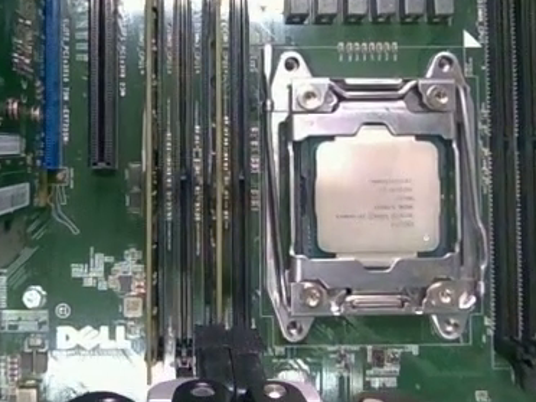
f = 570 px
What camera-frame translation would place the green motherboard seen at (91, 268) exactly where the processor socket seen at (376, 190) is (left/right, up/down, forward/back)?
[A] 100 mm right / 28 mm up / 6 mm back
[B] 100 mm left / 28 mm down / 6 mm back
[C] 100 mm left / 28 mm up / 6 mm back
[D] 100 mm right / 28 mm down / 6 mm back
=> [A]
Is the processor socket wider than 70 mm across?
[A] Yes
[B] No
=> [B]
